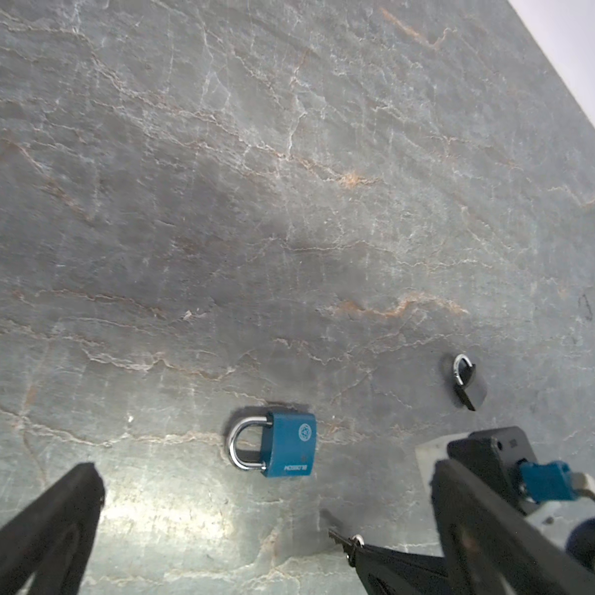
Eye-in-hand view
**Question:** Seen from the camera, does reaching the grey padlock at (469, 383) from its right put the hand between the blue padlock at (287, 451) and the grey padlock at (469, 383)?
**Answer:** no

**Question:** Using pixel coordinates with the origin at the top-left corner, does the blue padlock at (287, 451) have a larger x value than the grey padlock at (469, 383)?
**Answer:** no

